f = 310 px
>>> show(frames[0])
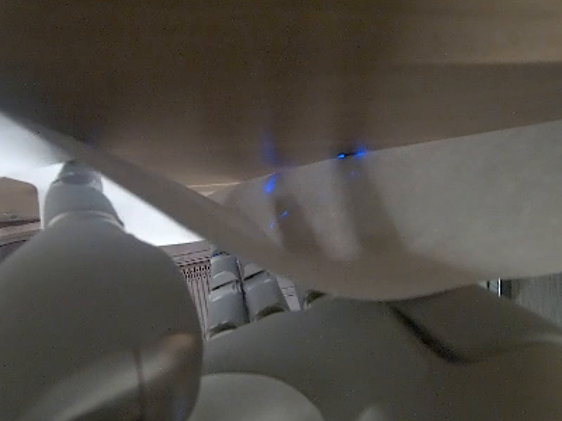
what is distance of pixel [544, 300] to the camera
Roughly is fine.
161 cm.
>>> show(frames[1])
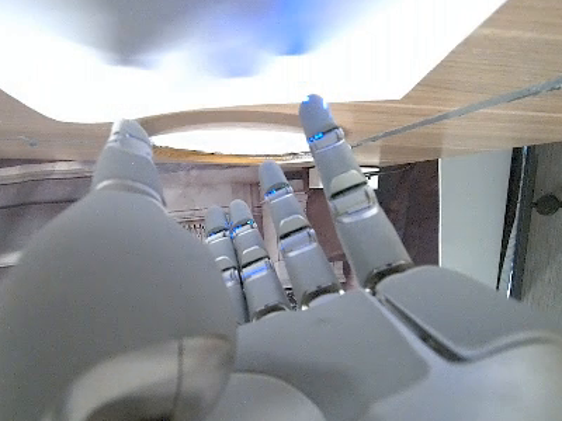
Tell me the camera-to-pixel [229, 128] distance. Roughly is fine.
29 cm.
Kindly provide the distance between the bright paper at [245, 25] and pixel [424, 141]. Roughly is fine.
36 cm.
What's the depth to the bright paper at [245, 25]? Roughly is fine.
14 cm.
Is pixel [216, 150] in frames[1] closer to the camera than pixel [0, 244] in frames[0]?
Yes.
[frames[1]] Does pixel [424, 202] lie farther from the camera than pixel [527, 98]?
Yes.
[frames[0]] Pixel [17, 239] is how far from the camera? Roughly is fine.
60 cm.
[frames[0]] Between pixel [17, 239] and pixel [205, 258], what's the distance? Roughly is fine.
42 cm.
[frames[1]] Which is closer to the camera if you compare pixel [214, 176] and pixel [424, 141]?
Pixel [424, 141].
